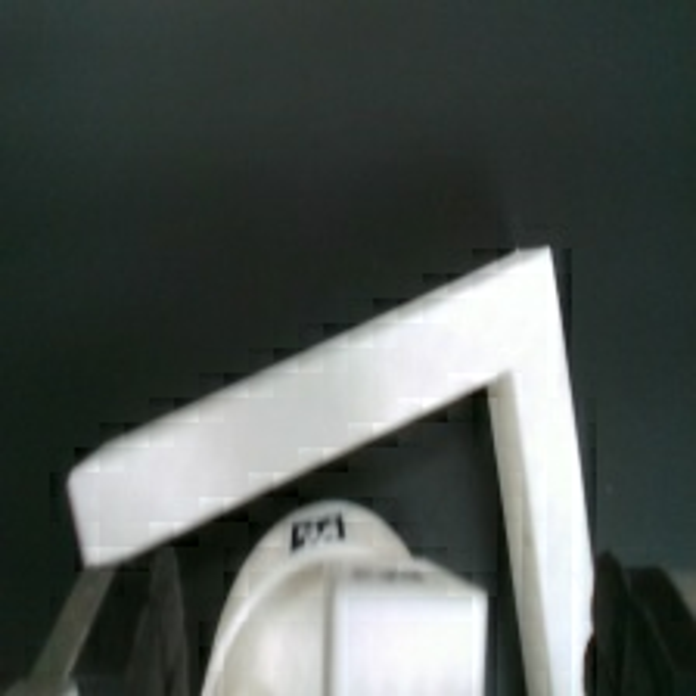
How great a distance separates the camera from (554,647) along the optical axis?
7.22 inches

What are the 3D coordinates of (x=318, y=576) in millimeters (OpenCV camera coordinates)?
(-13, 51, 192)

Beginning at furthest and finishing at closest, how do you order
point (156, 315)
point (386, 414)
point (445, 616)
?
point (156, 315), point (386, 414), point (445, 616)

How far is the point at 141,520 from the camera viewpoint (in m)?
0.167

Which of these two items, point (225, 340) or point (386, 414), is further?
point (225, 340)

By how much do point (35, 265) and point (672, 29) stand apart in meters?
0.264

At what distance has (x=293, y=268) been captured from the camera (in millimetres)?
198

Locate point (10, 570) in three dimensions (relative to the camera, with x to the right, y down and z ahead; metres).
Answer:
(-0.135, 0.051, 0.194)

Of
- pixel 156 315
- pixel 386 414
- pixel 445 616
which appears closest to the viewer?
pixel 445 616

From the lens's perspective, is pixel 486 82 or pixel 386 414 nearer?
pixel 386 414

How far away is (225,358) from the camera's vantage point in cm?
19.7

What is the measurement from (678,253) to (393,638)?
0.174 metres

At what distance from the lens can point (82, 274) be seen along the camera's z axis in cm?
19.1

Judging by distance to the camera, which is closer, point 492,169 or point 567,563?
point 567,563

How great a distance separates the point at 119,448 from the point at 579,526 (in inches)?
6.47

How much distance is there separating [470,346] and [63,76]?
0.163 meters

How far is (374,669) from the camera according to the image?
0.114 m

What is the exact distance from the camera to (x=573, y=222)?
207 mm

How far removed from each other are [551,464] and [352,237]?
9.0 cm

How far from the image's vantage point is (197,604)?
200mm

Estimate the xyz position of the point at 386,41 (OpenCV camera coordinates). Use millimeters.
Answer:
(14, -68, 196)

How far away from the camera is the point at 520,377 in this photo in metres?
0.177

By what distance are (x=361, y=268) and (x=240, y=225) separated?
49 millimetres
